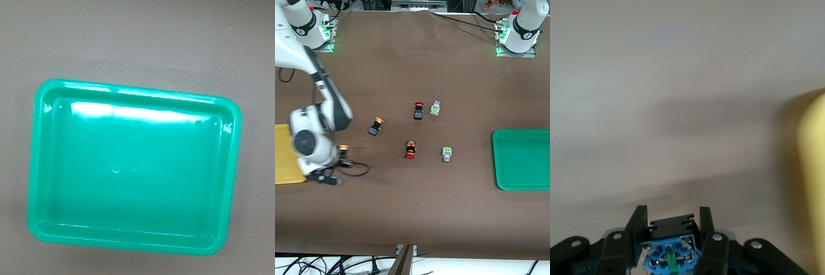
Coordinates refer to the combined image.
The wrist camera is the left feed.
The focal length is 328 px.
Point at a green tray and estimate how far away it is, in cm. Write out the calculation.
Position in the image: (126, 181)
Endpoints: (29, 158), (234, 179)
Span in the image = √((234 − 29)² + (179 − 158)²) = 206 px
True span ≈ 33.3 cm
Distance = focal length × true span / span in the image = 328 × 33.3 / 206 = 53.0 cm
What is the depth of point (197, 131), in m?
0.55
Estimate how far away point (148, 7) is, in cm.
52.5
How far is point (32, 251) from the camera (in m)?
0.57
